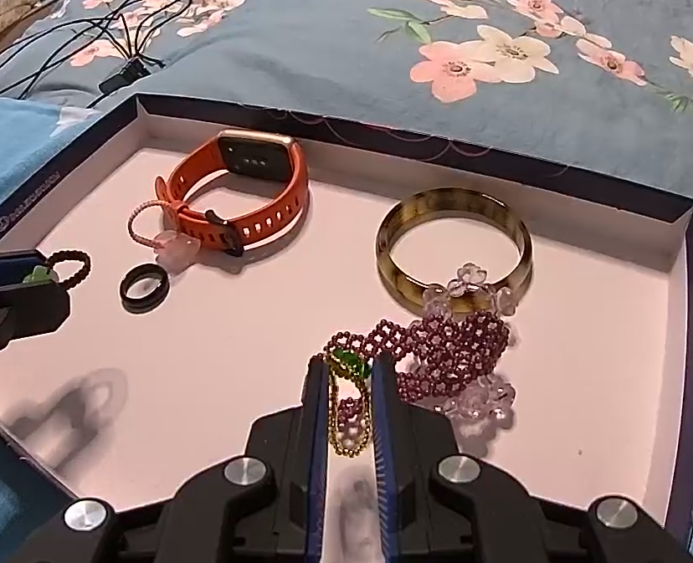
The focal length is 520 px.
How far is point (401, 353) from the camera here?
158 mm

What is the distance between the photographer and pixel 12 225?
22.2 centimetres

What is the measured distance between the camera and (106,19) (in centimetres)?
78.1

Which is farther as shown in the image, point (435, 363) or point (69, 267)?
point (69, 267)

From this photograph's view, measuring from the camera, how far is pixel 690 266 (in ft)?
0.53

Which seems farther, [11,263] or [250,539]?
[11,263]

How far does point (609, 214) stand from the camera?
189 millimetres

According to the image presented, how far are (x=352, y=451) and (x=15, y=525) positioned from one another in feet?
0.41

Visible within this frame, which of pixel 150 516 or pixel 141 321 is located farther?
pixel 141 321

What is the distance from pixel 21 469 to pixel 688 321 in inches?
9.69

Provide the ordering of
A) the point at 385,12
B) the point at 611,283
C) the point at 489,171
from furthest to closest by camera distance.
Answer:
the point at 385,12
the point at 489,171
the point at 611,283

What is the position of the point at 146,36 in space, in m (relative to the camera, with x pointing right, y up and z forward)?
(-0.314, 0.379, 0.695)

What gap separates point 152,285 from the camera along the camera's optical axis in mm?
209

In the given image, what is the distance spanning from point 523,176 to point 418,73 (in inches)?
10.13

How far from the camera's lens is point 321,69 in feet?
1.44

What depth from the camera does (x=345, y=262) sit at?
20.8 cm

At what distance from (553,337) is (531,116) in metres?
0.27

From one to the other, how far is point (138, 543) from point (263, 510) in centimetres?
2.2

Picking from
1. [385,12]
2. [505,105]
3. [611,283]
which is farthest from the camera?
[385,12]

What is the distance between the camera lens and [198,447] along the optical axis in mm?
160

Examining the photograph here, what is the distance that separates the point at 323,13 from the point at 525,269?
16.74 inches

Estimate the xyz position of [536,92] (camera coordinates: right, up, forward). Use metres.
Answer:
(0.163, 0.160, 0.397)

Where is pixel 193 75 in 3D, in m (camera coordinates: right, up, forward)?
(-0.154, 0.205, 0.472)
